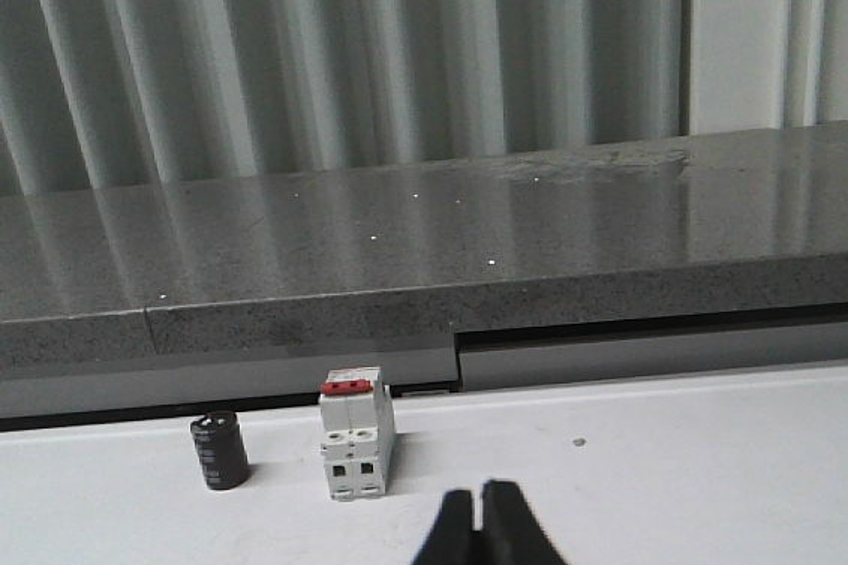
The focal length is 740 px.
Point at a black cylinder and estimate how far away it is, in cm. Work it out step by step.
Location: (217, 439)
Edges: (210, 412), (229, 488)
Apparent span = √((229 - 210)² + (488 - 412)²) = 78 px
Physical span ≈ 5.2 cm
Distance = focal length × physical span / apparent span = 740 × 5.2 / 78 = 49.3 cm
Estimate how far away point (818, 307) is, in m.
0.58
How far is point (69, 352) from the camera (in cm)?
56.9
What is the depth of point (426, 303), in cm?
55.7
